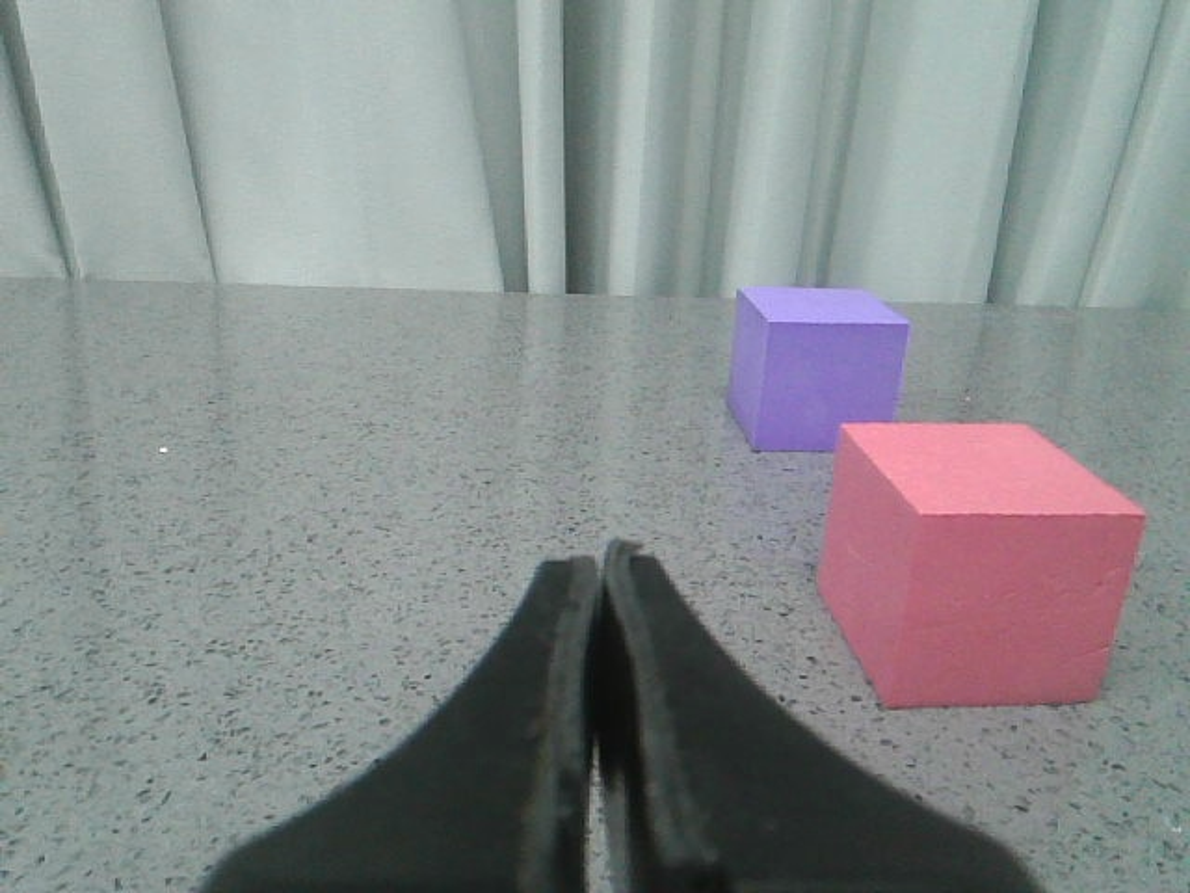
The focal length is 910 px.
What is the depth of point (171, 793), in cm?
21.0
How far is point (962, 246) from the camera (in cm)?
65.6
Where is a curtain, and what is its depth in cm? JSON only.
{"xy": [372, 140], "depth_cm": 61.0}
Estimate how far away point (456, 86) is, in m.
0.603
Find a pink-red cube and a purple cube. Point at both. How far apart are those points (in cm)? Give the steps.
Pink-red cube: pixel (978, 559), depth: about 23.2 cm
Purple cube: pixel (820, 365), depth: about 38.9 cm
Gap in the image plane: about 5.6 cm
Depth gap = 38.9 - 23.2 = 15.7 cm
Distance = sqrt(gap in the image plane^2 + depth gap^2) = sqrt(5.6^2 + 15.7^2) = 16.7 cm
